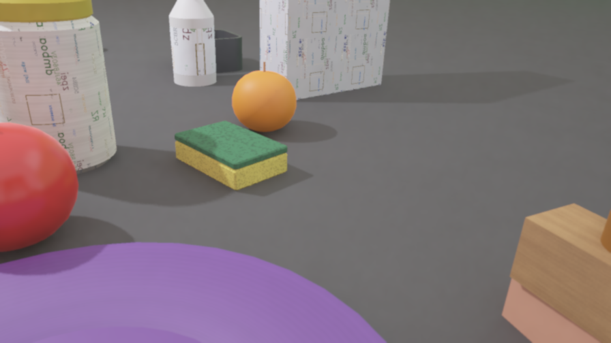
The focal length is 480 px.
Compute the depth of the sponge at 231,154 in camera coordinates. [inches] 14.7
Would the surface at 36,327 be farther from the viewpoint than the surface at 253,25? No.
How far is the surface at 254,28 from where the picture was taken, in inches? 45.2
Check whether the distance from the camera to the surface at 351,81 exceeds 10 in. Yes.
